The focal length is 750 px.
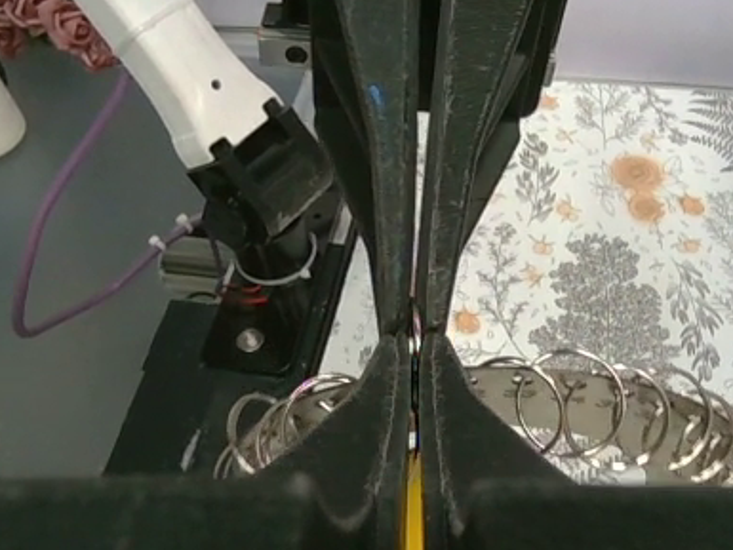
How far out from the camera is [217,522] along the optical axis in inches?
1.34

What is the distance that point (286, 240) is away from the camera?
0.555 metres

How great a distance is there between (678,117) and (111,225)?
20.43 inches

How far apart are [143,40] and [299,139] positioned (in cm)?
11.4

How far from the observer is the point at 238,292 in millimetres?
587

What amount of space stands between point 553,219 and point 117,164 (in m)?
0.401

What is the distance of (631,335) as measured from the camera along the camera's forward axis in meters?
0.536

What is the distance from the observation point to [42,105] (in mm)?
773

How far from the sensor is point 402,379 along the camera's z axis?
0.379 ft

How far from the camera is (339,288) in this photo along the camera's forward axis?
23.41 inches

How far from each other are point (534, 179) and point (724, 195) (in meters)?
0.160

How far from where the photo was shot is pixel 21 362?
0.586 metres

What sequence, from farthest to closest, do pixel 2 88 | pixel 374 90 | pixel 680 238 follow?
pixel 2 88 → pixel 680 238 → pixel 374 90

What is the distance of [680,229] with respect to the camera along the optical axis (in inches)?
23.18

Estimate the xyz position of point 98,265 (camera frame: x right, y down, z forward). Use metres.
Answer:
(-0.221, -0.008, 0.636)

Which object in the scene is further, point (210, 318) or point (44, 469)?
point (210, 318)

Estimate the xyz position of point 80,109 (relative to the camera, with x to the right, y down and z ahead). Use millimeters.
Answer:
(-283, -166, 763)

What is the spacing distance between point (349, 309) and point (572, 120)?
0.931 ft

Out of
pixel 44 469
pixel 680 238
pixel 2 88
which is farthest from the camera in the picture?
pixel 2 88

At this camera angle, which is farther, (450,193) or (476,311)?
(476,311)

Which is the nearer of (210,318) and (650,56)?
(210,318)

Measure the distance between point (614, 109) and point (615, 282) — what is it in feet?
0.670

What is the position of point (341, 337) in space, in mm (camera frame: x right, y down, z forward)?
(-18, 47, 565)
